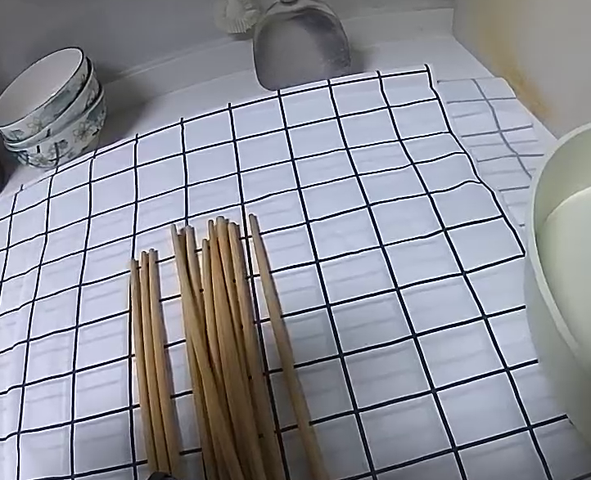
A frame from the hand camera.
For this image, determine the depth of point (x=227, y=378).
About 30.1 centimetres

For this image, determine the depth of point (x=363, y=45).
About 56.7 centimetres

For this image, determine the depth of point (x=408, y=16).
About 55.1 centimetres

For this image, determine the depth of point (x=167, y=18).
About 51.1 centimetres

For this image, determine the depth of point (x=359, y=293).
About 33.1 centimetres

